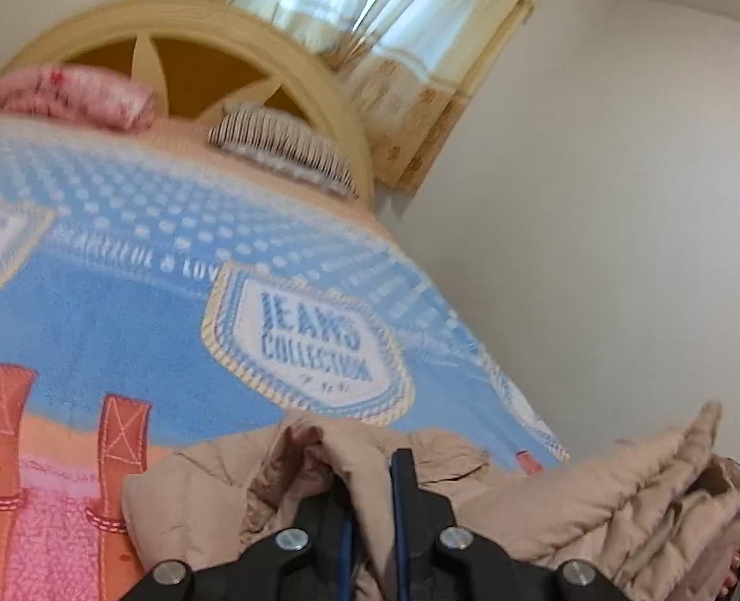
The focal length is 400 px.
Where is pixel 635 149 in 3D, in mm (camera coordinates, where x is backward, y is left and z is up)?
(-1328, -1083, 675)

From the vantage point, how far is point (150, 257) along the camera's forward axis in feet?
1.57

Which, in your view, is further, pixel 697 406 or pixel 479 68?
pixel 479 68

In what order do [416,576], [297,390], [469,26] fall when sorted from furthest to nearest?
[469,26]
[297,390]
[416,576]

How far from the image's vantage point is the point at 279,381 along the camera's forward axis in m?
0.41

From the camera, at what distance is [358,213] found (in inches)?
54.50

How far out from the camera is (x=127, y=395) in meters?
0.29

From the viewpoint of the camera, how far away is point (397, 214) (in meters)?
1.95

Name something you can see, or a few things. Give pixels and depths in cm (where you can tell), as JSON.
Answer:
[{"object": "large beige quilted jacket", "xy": [594, 514]}, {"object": "folded pink blanket", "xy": [71, 96]}, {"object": "striped pillow", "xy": [280, 148], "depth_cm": 130.9}]

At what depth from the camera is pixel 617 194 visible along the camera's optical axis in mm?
1388

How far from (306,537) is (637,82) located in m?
2.04

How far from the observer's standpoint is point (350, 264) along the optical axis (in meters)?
0.86

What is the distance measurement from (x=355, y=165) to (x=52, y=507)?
1.67 metres

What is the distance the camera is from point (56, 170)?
541 millimetres

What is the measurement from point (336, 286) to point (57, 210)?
487 mm

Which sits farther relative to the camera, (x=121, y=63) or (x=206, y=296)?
(x=121, y=63)

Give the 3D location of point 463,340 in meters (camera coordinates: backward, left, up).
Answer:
(-0.851, -0.202, -0.084)

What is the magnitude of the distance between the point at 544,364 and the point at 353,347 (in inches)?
49.57
